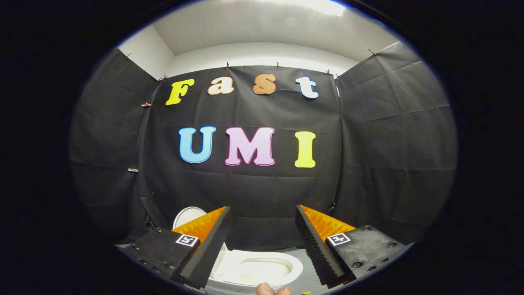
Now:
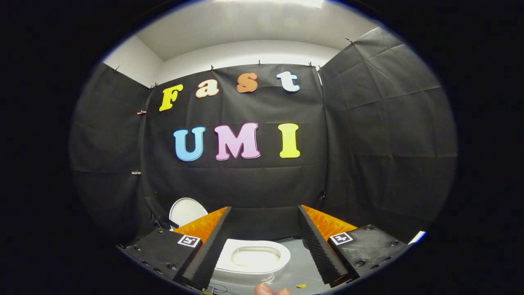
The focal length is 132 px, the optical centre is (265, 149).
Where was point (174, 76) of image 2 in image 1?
[186, 70]
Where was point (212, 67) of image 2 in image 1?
[227, 64]
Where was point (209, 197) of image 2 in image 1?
[214, 204]
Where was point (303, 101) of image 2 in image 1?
[321, 109]
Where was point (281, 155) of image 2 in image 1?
[296, 164]
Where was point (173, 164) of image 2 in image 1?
[176, 164]
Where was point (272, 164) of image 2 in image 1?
[286, 173]
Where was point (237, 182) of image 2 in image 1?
[246, 191]
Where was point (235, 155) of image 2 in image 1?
[247, 161]
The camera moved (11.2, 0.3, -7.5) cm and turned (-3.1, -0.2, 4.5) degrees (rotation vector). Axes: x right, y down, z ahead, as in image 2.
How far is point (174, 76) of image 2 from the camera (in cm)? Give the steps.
Same point in image 1: (186, 70)
Lens distortion: too large to triangulate
Depth by eye ~ 104.0 cm
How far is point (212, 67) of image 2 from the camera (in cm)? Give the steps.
Same point in image 1: (227, 64)
Lens distortion: too large to triangulate
Depth by eye ~ 103.0 cm
